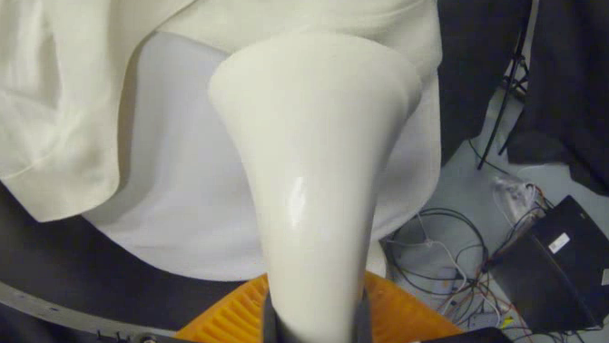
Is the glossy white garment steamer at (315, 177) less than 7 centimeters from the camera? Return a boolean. false
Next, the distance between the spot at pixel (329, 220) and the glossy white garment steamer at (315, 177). 1.8 centimeters
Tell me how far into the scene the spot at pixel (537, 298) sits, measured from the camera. 50.0 centimeters
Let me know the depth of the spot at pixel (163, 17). 12.6 centimeters
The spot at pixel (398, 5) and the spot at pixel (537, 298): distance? 79.8 centimeters
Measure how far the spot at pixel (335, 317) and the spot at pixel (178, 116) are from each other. 15.2 centimeters
